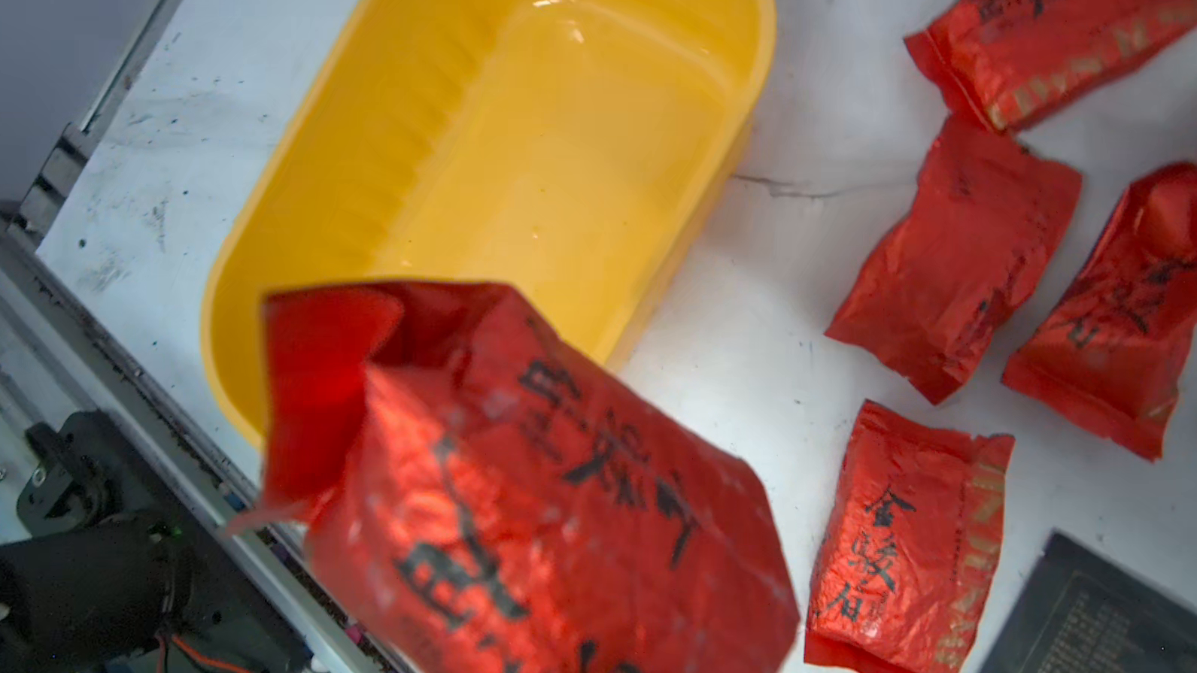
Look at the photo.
[request] With the shallow yellow plastic storage box at <513, 137> as the goal, is the required motion of the red tea bag at <904, 570> to the left or to the right in the image?
[reply] Left.
[request] Horizontally in the image, is the red sachet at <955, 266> on the left or the right of the shallow yellow plastic storage box at <513, 137>?
[reply] Right.
[request] in the photo, does the red tea bag at <904, 570> have to go down or up to get to the red sachet?
[reply] Up.
